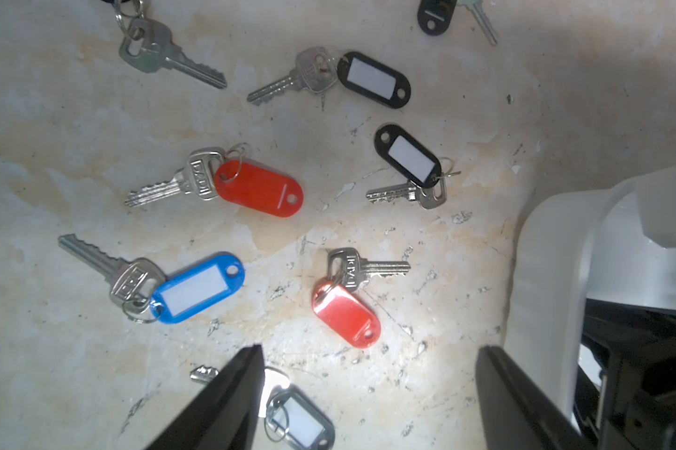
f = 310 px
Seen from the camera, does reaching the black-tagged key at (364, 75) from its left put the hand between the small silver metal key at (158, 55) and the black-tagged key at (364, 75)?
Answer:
yes
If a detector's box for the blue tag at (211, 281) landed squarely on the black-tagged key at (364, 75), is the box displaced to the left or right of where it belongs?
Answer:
right
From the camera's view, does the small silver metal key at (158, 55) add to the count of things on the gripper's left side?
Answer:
yes
